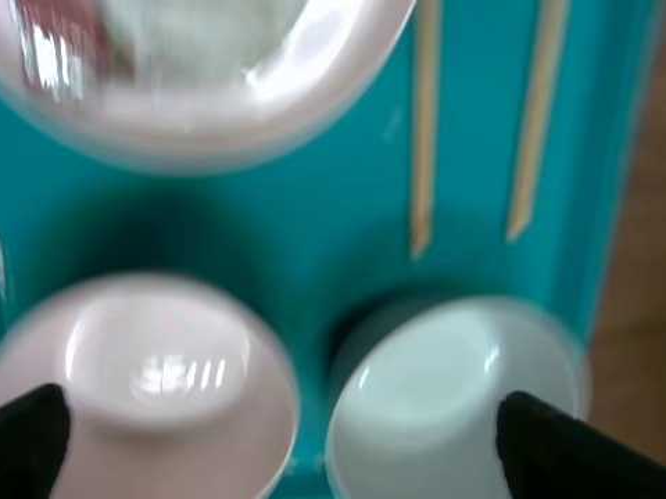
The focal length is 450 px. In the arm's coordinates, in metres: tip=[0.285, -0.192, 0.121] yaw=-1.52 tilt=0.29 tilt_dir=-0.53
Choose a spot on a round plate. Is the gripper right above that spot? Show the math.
Round plate: pixel (203, 132)
Going straight down, the gripper lands at: (240, 265)
Offset right in the picture ~ -0.016 m
Offset up in the picture ~ 0.062 m
Picture right, in the arm's axes = (cos(yaw), sin(yaw)) = (cos(-1.52), sin(-1.52)) = (0.051, -0.999)
Picture up, in the arm's axes = (-sin(yaw), cos(yaw)) = (0.999, 0.051)
Move = offset right * picture right + offset up * picture up = -0.016 * (0.051, -0.999) + 0.062 * (0.999, 0.051) = (0.061, 0.019) m
New position = tip + move = (0.285, -0.192) + (0.061, 0.019) = (0.346, -0.173) m
Distance to move = sqrt(0.061**2 + 0.019**2) = 0.064 m
Lined up (within 0.02 m)? 0.064 >= 0.02, so no
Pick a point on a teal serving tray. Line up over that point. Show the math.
Teal serving tray: pixel (286, 230)
Going straight down, the gripper lands at: (240, 265)
Offset right in the picture ~ 0.022 m
Offset up in the picture ~ 0.017 m
Picture right, in the arm's axes = (cos(yaw), sin(yaw)) = (cos(-1.52), sin(-1.52)) = (0.051, -0.999)
Picture up, in the arm's axes = (-sin(yaw), cos(yaw)) = (0.999, 0.051)
Move = offset right * picture right + offset up * picture up = 0.022 * (0.051, -0.999) + 0.017 * (0.999, 0.051) = (0.018, -0.021) m
New position = tip + move = (0.285, -0.192) + (0.018, -0.021) = (0.303, -0.213) m
Distance to move = sqrt(0.018**2 + (-0.021)**2) = 0.028 m
Lined up already (within 0.02 m)? 0.028 >= 0.02, so no
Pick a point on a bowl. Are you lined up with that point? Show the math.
Bowl: pixel (425, 374)
Going straight down, the gripper lands at: (240, 265)
Offset right in the picture ~ 0.097 m
Offset up in the picture ~ -0.062 m
Picture right, in the arm's axes = (cos(yaw), sin(yaw)) = (cos(-1.52), sin(-1.52)) = (0.051, -0.999)
Picture up, in the arm's axes = (-sin(yaw), cos(yaw)) = (0.999, 0.051)
Move = offset right * picture right + offset up * picture up = 0.097 * (0.051, -0.999) + (-0.062) * (0.999, 0.051) = (-0.057, -0.100) m
New position = tip + move = (0.285, -0.192) + (-0.057, -0.100) = (0.228, -0.292) m
Distance to move = sqrt((-0.057)**2 + (-0.100)**2) = 0.115 m
Lined up (within 0.02 m)? 0.115 >= 0.02, so no
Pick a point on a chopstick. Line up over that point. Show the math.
Chopstick: pixel (557, 22)
Going straight down, the gripper lands at: (240, 265)
Offset right in the picture ~ 0.151 m
Offset up in the picture ~ 0.115 m
Picture right, in the arm's axes = (cos(yaw), sin(yaw)) = (cos(-1.52), sin(-1.52)) = (0.051, -0.999)
Picture up, in the arm's axes = (-sin(yaw), cos(yaw)) = (0.999, 0.051)
Move = offset right * picture right + offset up * picture up = 0.151 * (0.051, -0.999) + 0.115 * (0.999, 0.051) = (0.123, -0.145) m
New position = tip + move = (0.285, -0.192) + (0.123, -0.145) = (0.408, -0.337) m
Distance to move = sqrt(0.123**2 + (-0.145)**2) = 0.190 m
Lined up already (within 0.02 m)? 0.190 >= 0.02, so no
